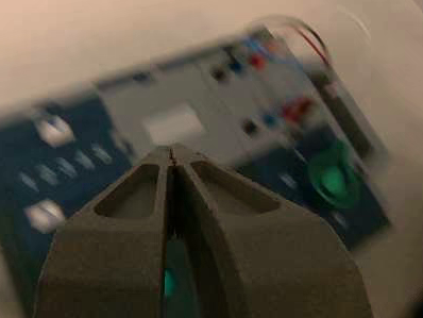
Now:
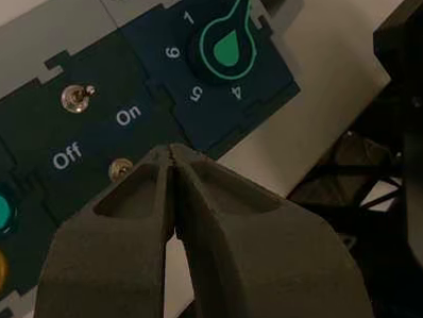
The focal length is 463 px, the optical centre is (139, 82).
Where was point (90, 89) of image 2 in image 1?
hidden
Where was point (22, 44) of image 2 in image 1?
hidden
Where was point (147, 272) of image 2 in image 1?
on the gripper
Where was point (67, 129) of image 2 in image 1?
hidden
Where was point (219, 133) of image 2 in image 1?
hidden
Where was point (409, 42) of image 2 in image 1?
out of view
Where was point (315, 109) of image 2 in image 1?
[402, 257]
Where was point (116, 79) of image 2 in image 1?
hidden
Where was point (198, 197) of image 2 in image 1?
on the gripper
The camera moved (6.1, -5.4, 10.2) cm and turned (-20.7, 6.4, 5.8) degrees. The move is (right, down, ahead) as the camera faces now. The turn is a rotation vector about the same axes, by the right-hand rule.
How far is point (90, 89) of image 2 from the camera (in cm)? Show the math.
Match in image 1: hidden, so can't triangulate
Depth by eye ≈ 28.3 cm
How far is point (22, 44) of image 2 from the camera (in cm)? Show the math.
Match in image 1: hidden, so can't triangulate
Depth by eye ≈ 27.7 cm
